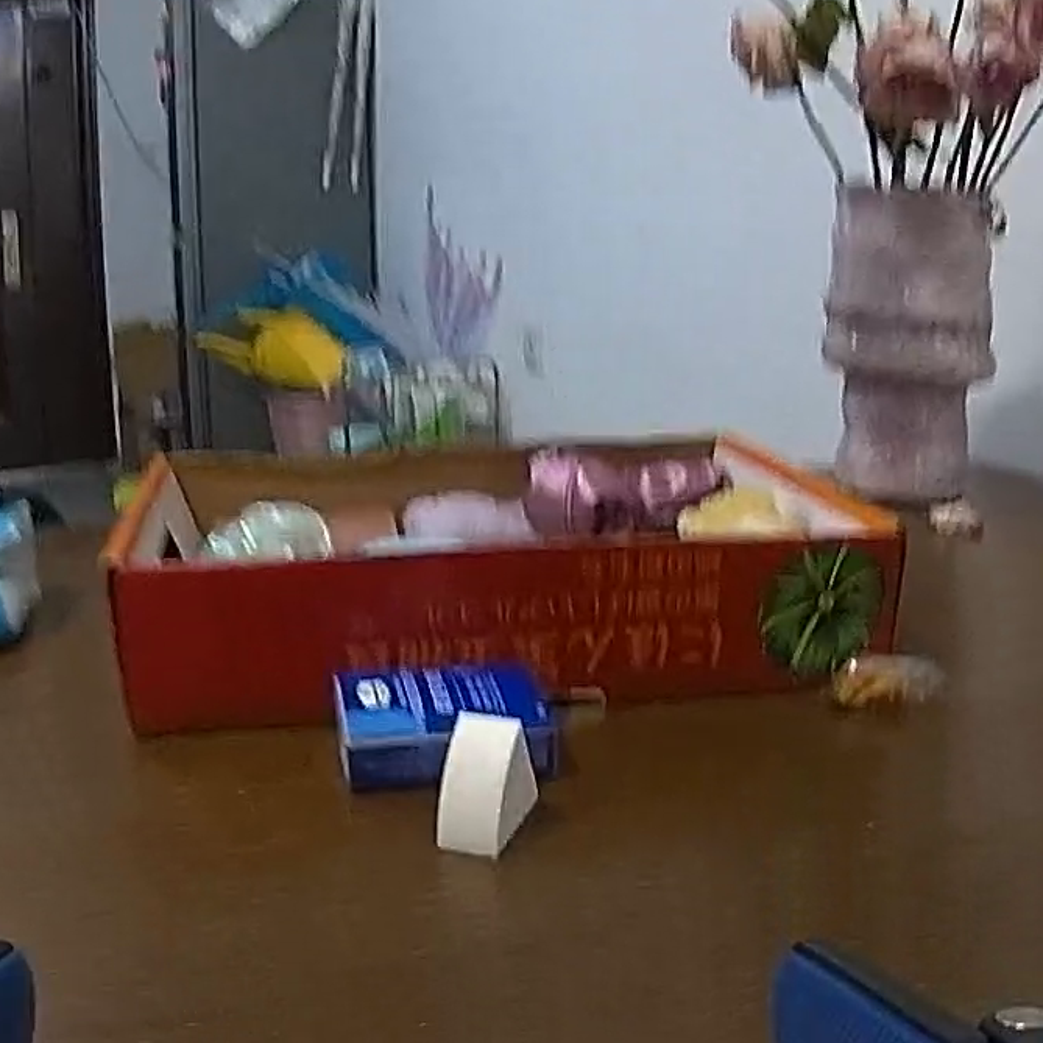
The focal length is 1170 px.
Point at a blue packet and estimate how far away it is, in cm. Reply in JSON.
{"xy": [438, 725], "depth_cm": 39.7}
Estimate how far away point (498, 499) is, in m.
0.645
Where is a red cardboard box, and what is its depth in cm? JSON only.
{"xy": [509, 624], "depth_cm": 44.7}
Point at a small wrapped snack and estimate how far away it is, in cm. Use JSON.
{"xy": [883, 686], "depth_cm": 45.5}
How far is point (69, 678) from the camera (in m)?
0.514
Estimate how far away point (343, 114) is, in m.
2.981
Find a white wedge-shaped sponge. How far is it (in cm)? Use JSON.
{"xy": [485, 788], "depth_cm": 35.8}
